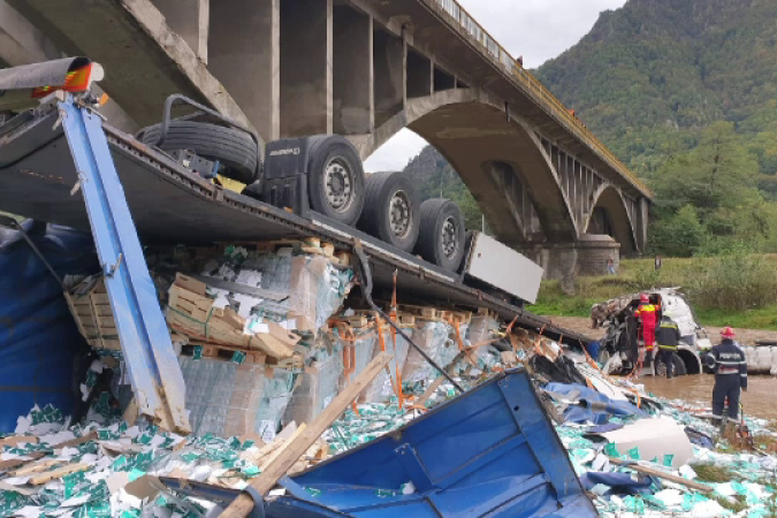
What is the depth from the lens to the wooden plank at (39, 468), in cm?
391.0
